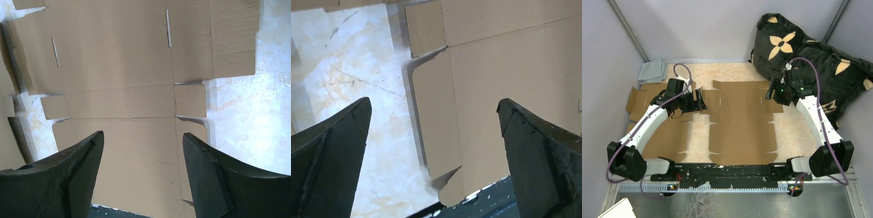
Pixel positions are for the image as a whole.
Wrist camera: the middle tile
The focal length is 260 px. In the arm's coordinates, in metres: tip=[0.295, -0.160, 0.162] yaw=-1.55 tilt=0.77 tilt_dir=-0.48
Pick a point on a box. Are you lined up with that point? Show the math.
Box: at (518, 65)
Going straight down, the gripper lands at: (382, 63)
Gap right in the image ≈ 0.198 m
Gap up in the image ≈ -0.020 m
Image right, in the arm's axes = (cos(yaw), sin(yaw)) = (cos(-1.55), sin(-1.55)) = (0.021, -1.000)
Image up, in the arm's axes = (-sin(yaw), cos(yaw)) = (1.000, 0.021)
Move = gap right × image right + gap up × image up = 0.198 × (0.021, -1.000) + (-0.020) × (1.000, 0.021) = (-0.016, -0.198) m
Target = tip + move = (0.295, -0.160) + (-0.016, -0.198) = (0.279, -0.358) m
Distance to move = √((-0.016)² + (-0.198)²) = 0.199 m
Lined up (within 0.02 m)? 0.199 ≥ 0.02, so no
